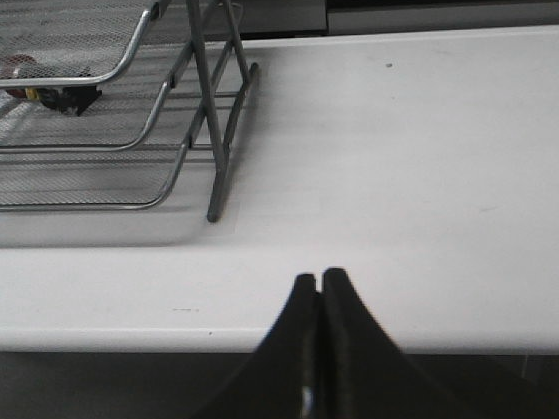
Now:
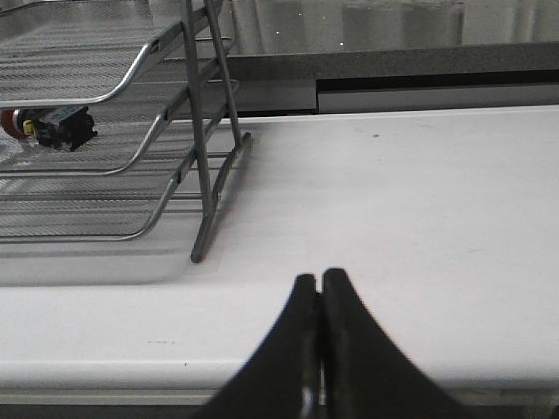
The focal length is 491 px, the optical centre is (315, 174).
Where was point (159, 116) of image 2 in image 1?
[165, 84]
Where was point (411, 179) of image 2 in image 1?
[426, 122]
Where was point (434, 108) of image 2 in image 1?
[452, 28]
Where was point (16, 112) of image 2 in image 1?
[16, 71]
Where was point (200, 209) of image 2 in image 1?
[212, 161]
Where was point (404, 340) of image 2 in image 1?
[415, 310]
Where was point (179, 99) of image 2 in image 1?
[184, 60]
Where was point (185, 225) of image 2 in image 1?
[199, 178]
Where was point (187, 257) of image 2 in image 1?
[203, 216]
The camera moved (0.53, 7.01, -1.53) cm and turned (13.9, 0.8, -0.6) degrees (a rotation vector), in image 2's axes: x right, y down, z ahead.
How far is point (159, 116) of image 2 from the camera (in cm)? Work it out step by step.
Same point in image 1: (165, 84)
Lens distortion: small
Corrected for the turn = (165, 84) rotated by (-13.9, -0.8, 0.6) degrees = (160, 202)
Disparity in y = 202 - 116 = 86 px
Pixels from centre = 202 - 174 = 28 px
Depth = (focal length * move down - pixels from centre * move ahead) / disparity = (491 * 7.01 - 28 * (-1.53)) / 86 = (3441.91 - (-42.84)) / 86 = 3484.75 / 86 = 40.5 cm
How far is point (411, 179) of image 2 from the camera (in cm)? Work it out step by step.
Same point in image 1: (426, 122)
Lens distortion: small
Corrected for the turn = (426, 122) rotated by (-13.9, -0.8, 0.6) degrees = (419, 243)
Disparity in y = 243 - 179 = 64 px
Pixels from centre = 243 - 174 = 69 px
Depth = (focal length * move down - pixels from centre * move ahead) / disparity = (491 * 7.01 - 69 * (-1.53)) / 64 = (3441.91 - (-105.57)) / 64 = 3547.48 / 64 = 55.4 cm
